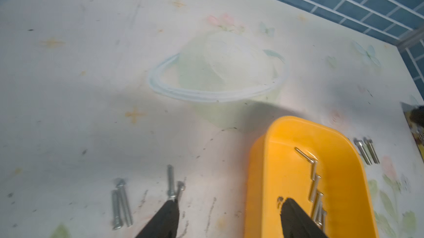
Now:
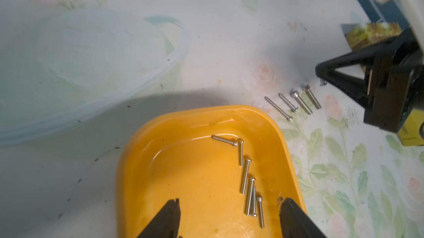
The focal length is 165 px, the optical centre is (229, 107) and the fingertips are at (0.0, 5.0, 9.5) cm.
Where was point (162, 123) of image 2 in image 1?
[286, 122]
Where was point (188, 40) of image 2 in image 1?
[287, 74]
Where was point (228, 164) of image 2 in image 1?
[303, 174]
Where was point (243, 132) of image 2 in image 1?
[319, 154]
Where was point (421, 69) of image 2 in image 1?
out of view
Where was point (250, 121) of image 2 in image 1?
[333, 146]
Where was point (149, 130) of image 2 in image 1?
[278, 123]
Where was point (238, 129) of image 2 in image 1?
[316, 150]
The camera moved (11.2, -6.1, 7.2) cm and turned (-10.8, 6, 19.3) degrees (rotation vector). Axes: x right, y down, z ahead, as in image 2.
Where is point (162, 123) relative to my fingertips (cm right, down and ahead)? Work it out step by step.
Match in image 1: (286, 122)
Lens distortion: small
With the camera's turn undone = (286, 122) rotated by (10.8, -6, -19.3) degrees = (265, 75)
Parallax in x = 265 - 162 = 103 px
Pixels from centre = 265 - 229 = 36 px
Depth = (focal length * move right - pixels from centre * move ahead) / parallax = (165 * 11.2 - 36 * 7.2) / 103 = (1848 - 259.2) / 103 = 1588.8 / 103 = 15.4 cm
Right of the camera = (x - centre x) * depth / focal length = (162 - 229) * 15.4 / 165 = -6.3 cm
Down from the camera = (y - centre y) * depth / focal length = (123 - 107) * 15.4 / 165 = 1.5 cm
From the fingertips = (right, down, depth) - fingertips = (-6.3, 1.5, 15.4) - (0.0, 5.0, 9.5) = (-6.3, -3.5, 5.9) cm
Is that point where the fingertips would close? no
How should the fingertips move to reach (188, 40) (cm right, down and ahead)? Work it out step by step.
Match in image 1: (287, 74)
Lens distortion: small
With the camera's turn undone = (287, 74) rotated by (10.8, -6, -19.3) degrees = (252, 26)
Parallax in x = 252 - 188 = 64 px
Pixels from centre = 252 - 229 = 23 px
Depth = (focal length * move right - pixels from centre * move ahead) / parallax = (165 * 11.2 - 23 * 7.2) / 64 = (1848 - 165.6) / 64 = 1682.4 / 64 = 26.3 cm
Right of the camera: about -6.6 cm
Down from the camera: about -10.0 cm
From the fingertips = (right, down, depth) - fingertips = (-6.6, -10.0, 26.3) - (0.0, 5.0, 9.5) = (-6.6, -15.0, 16.8) cm
Is that point where the fingertips would close? no
